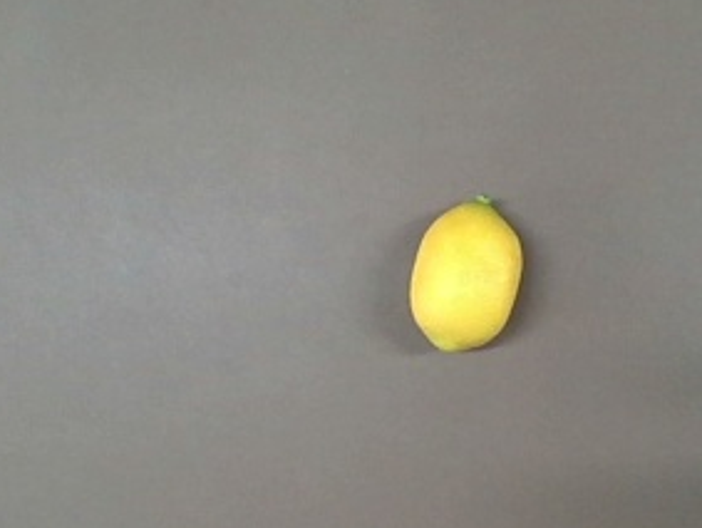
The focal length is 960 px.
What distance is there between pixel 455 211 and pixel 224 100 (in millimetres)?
167

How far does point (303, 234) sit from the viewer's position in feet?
2.00

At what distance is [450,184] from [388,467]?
0.18 m

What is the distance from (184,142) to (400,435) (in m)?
0.23

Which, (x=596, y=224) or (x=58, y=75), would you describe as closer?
(x=596, y=224)

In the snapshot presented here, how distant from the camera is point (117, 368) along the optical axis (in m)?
0.62

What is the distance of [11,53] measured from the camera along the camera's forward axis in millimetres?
637

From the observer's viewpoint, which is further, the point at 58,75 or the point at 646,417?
the point at 58,75

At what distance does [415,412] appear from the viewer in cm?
59.8

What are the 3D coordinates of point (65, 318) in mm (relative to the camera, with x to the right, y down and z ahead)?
(-184, 36, 625)

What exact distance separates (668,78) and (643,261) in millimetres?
112

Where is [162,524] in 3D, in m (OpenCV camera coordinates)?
(-0.122, 0.168, 0.611)

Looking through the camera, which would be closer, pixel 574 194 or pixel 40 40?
pixel 574 194

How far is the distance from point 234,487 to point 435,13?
32.3cm

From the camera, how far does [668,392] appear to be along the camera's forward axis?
582mm

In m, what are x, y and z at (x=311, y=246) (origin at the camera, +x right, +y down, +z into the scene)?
(-0.025, -0.010, 0.610)

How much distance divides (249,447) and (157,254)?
13.7cm

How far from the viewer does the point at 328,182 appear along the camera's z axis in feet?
2.00

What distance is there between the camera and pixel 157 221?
0.62 metres

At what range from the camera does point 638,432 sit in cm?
58.3

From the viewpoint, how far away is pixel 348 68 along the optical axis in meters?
0.61
